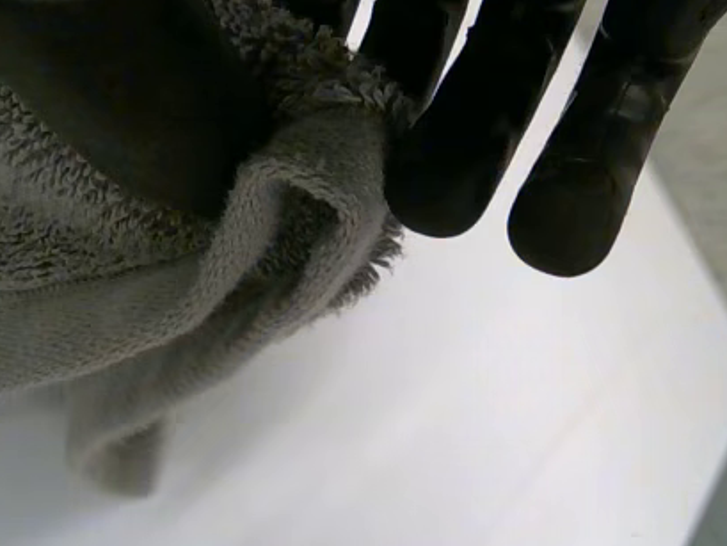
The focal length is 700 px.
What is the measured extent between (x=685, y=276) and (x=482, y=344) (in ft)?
1.040

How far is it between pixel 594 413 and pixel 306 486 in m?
0.240

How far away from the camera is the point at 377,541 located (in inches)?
12.82

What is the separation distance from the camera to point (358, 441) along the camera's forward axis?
0.337m

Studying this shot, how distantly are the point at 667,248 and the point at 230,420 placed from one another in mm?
483

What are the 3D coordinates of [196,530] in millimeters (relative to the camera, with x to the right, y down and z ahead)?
(-65, 101, 271)

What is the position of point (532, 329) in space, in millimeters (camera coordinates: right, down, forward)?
(109, 37, 457)

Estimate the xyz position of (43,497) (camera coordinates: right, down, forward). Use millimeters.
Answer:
(-112, 78, 240)

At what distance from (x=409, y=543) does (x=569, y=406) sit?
167 mm

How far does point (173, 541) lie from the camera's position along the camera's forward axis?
0.867 ft

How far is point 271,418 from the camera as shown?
1.019 feet

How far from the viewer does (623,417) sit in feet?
1.613

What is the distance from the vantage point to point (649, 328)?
56.1cm

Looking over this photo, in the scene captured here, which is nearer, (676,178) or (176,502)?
(176,502)

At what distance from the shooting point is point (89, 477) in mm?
251

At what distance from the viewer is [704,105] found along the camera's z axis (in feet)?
2.065

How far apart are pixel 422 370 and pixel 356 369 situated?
0.046 metres

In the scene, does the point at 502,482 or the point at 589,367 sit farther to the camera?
the point at 589,367

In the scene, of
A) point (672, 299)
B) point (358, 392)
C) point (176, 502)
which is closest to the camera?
point (176, 502)

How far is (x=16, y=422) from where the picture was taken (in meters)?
0.241

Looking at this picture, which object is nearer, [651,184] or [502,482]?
[502,482]

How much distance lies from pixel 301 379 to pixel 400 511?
0.081m

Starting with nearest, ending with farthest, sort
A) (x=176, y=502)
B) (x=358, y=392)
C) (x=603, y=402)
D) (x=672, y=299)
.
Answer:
(x=176, y=502), (x=358, y=392), (x=603, y=402), (x=672, y=299)
